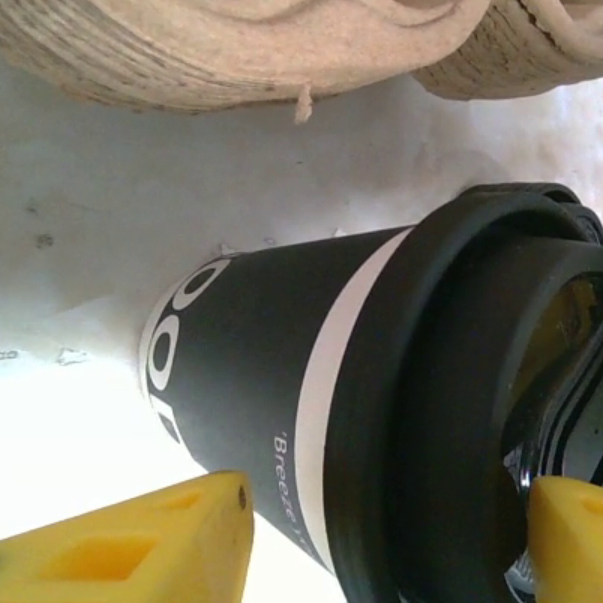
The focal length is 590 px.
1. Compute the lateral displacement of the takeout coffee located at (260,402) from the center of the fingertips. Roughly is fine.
2 cm to the left.
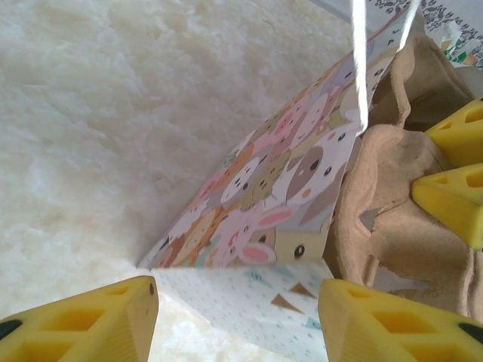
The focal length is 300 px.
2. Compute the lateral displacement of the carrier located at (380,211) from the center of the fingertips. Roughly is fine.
8 cm to the right.
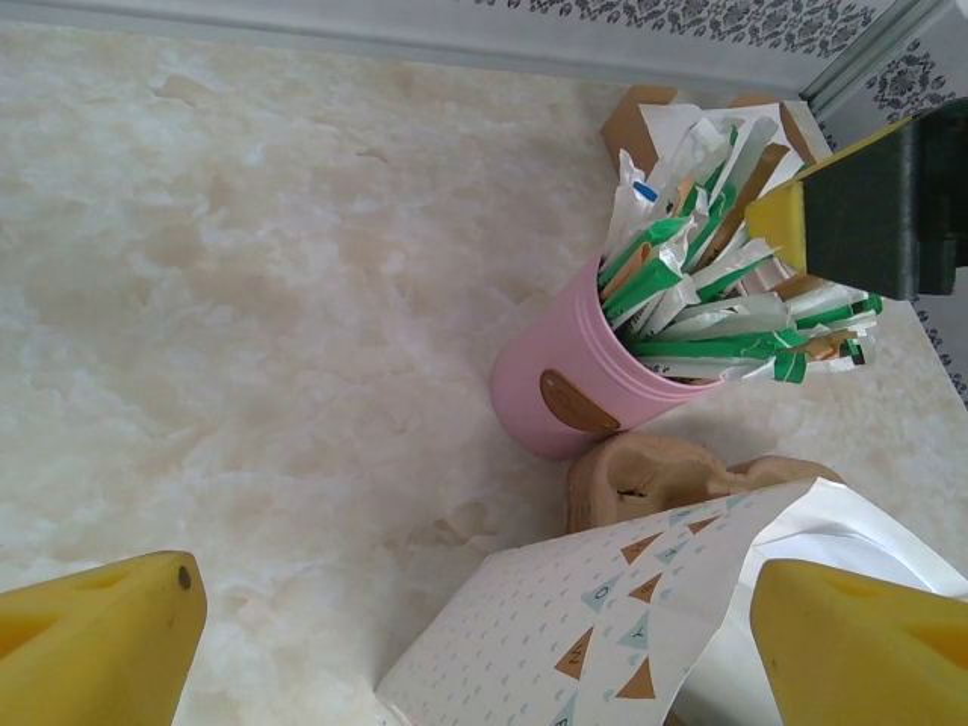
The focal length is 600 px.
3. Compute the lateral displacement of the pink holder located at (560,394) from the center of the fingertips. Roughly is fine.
5 cm to the right.
